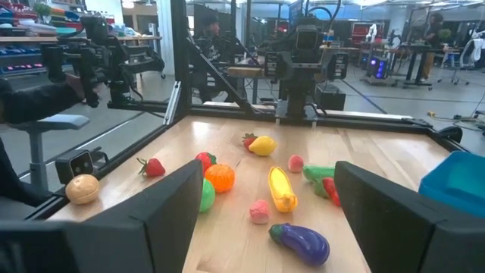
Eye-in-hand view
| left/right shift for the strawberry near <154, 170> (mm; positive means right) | -172 |
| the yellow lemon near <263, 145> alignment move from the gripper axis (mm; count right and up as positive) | 34, -149 |
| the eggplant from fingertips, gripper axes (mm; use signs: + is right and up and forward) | 59, -158, 131 |
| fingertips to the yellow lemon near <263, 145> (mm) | 423 |
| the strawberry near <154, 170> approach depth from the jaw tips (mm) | 302 |
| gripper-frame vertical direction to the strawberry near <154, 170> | down |
